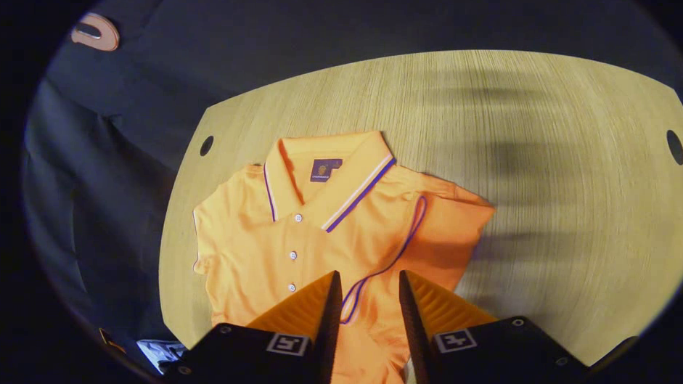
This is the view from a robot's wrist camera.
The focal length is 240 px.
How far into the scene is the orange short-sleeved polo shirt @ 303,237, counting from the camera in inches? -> 9.6 inches.
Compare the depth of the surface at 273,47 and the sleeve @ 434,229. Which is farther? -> The surface at 273,47.
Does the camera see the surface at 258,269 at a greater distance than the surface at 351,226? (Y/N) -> Y.
